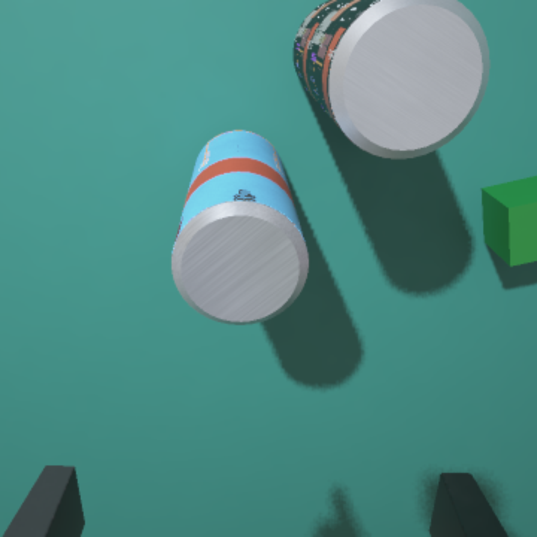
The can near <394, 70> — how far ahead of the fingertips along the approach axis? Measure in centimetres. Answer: 11.1 cm
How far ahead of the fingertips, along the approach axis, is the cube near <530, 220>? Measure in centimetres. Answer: 21.4 cm
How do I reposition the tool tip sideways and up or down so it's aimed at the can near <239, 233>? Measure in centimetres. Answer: left by 0.7 cm / up by 1.1 cm
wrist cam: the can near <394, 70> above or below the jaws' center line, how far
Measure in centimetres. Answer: up by 6.7 cm
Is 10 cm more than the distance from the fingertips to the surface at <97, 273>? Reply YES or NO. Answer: NO
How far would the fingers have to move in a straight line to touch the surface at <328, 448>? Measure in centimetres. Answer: 34.1 cm
